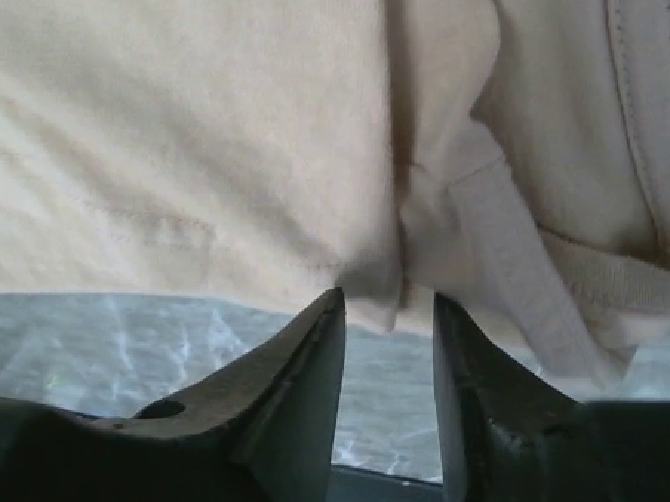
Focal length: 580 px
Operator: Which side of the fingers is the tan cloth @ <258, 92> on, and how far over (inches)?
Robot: Left by 1.1 inches
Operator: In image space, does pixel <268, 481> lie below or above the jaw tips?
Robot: Below
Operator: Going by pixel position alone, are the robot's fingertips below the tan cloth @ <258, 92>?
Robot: Yes
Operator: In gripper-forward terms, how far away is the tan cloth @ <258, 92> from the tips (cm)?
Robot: About 2.5 centimetres
